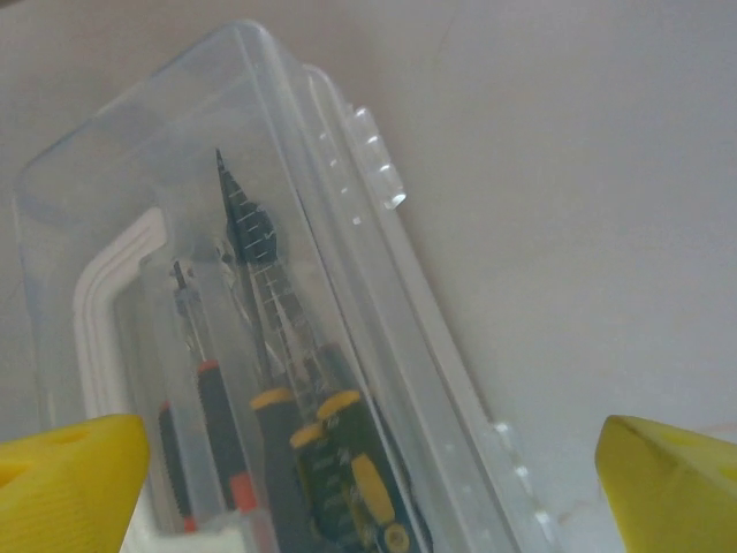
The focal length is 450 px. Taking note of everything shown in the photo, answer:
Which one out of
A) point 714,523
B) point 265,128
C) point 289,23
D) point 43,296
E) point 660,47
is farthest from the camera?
point 43,296

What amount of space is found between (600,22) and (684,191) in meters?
0.106

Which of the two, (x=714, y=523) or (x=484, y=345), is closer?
(x=714, y=523)

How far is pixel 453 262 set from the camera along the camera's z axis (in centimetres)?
24.7

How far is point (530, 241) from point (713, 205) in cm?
8.2

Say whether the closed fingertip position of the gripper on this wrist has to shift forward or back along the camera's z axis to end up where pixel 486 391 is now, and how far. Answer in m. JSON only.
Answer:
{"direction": "forward", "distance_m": 0.136}

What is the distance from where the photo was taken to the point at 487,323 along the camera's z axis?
9.27 inches

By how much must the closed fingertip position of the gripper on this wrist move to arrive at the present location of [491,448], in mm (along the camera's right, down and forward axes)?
(60, 51, 129)

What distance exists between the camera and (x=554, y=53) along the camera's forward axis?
9.89 inches

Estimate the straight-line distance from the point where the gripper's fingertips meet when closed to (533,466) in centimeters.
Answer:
15.7

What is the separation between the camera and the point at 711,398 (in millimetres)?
197

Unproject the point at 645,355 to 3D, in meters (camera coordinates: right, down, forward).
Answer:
(0.130, 0.037, 0.209)

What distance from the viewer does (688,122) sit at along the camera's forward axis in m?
0.220

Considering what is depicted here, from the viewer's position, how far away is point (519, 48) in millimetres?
259

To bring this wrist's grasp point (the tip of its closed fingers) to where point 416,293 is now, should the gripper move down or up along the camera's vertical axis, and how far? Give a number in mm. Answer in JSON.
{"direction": "up", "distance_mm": 24}

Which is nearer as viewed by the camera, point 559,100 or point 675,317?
point 675,317

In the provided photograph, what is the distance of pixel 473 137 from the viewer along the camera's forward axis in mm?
257

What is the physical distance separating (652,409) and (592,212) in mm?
97

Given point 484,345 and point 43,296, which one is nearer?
point 484,345

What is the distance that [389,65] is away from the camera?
0.945 feet

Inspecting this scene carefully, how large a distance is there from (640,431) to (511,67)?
0.234m

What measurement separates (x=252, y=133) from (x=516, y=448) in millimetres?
244

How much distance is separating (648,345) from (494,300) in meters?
0.073

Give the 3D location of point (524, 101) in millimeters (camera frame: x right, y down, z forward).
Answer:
(88, -97, 251)

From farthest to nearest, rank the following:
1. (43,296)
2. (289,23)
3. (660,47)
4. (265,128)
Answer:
(43,296)
(289,23)
(265,128)
(660,47)

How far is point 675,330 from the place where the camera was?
206 millimetres

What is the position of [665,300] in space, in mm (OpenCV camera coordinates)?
(140, 11, 210)
